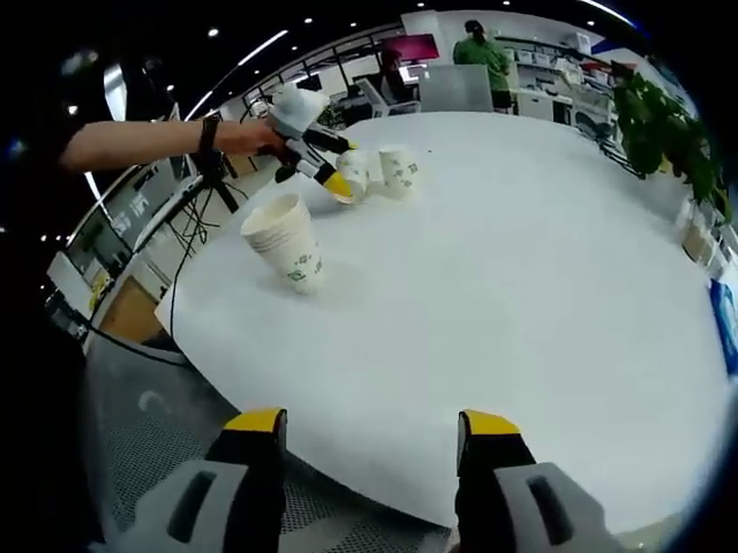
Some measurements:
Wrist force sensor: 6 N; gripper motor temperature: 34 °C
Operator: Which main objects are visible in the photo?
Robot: Paper cups, a white table, grippers, a leafy plant, people
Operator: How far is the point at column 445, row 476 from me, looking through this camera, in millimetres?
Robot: 132
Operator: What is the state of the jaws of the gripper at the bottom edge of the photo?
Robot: Open
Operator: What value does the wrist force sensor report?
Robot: 6 N
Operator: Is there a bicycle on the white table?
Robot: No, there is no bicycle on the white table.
